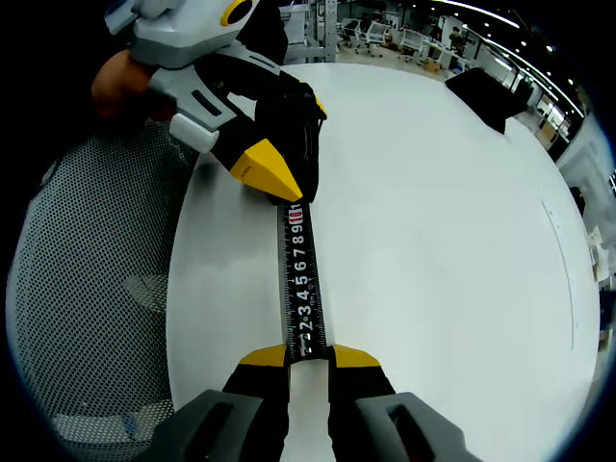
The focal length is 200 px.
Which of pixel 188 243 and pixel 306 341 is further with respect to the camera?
pixel 188 243

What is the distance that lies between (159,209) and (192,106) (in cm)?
13.6

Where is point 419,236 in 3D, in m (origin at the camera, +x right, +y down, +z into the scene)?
(0.090, -0.006, 0.151)

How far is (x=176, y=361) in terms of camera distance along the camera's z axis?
117 mm

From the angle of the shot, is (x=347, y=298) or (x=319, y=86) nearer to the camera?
(x=347, y=298)

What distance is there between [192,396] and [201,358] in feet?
0.124

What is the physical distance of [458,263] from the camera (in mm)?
140

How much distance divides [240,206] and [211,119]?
0.273 ft

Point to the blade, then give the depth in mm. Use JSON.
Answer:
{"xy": [300, 273], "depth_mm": 131}

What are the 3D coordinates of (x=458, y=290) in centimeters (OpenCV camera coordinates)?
(12.2, 3.8, 13.2)

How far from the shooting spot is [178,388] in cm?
10.7

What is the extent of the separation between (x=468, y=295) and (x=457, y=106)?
1.194 ft

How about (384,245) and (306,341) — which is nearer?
(306,341)

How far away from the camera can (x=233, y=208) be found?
0.165 m

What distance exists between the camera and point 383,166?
0.179 m

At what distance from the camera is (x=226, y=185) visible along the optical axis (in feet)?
0.577

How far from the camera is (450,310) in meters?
0.127

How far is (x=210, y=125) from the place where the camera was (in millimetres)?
93
